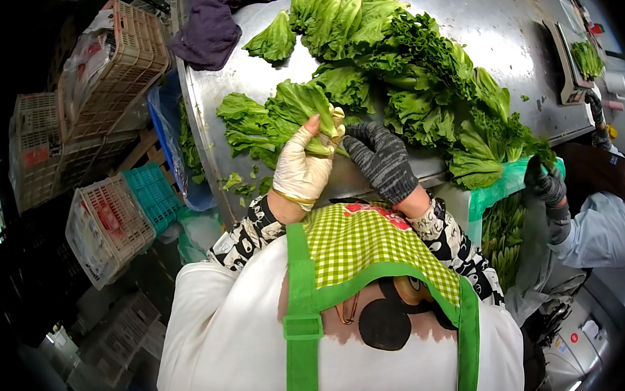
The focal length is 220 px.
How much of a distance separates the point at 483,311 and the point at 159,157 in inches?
59.99

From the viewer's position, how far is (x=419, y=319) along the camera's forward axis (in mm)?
163

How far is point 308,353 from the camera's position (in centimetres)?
13.3

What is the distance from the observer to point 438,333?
14.9 cm

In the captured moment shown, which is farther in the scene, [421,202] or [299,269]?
[421,202]

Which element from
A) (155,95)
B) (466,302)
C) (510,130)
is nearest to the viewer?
(466,302)

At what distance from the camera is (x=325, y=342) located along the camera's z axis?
14.8 centimetres

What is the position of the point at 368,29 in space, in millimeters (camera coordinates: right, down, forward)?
(84, -251, 254)

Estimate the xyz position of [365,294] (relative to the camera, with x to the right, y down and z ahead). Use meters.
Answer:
(0.049, 0.093, 0.186)

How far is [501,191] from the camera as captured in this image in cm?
31.6

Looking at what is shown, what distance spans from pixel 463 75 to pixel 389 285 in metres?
0.29

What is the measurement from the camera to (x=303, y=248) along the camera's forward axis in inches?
9.11

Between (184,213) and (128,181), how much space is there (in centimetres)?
39.6

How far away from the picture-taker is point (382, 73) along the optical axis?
0.29m

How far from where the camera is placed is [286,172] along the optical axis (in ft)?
0.92

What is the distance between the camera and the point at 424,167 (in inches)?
16.49

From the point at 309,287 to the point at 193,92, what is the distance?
0.44 metres

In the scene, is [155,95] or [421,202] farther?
[155,95]

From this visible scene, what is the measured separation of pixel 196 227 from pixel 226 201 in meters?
0.64

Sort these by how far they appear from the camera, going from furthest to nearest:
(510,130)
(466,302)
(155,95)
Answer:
(155,95) → (510,130) → (466,302)

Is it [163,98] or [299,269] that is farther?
[163,98]

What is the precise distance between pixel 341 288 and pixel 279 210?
150 mm

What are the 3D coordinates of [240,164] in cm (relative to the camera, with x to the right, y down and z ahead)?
(-14.7, -6.2, 42.7)
